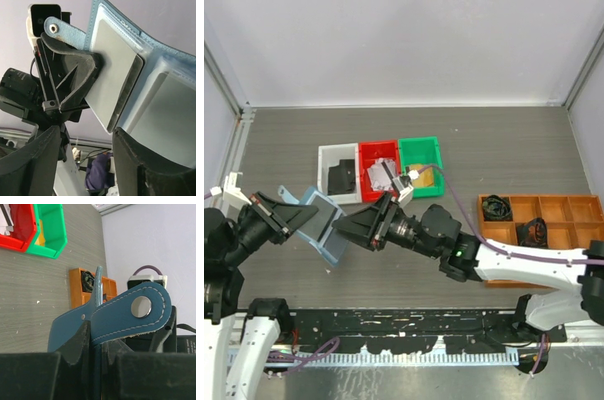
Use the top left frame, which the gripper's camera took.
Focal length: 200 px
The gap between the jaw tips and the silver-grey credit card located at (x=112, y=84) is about 1.9 inches.
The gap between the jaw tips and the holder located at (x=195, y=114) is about 3.0 inches.
